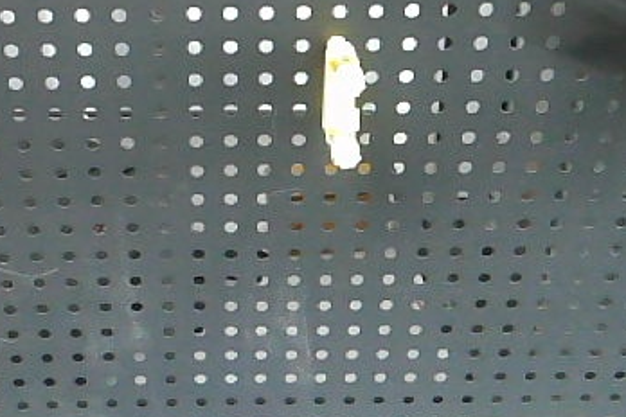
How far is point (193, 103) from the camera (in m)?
0.401
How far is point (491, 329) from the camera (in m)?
0.460
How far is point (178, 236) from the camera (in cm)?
43.3
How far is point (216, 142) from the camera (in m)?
0.411
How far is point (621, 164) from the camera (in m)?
0.421
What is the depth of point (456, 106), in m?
0.403
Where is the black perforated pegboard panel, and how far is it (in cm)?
(81, 112), 39.9 cm
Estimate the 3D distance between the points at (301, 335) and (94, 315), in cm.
10.7
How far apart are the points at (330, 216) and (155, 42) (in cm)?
12.1
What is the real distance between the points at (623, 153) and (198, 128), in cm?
20.0
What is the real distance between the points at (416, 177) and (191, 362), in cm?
15.4
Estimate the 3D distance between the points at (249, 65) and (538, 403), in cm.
25.4
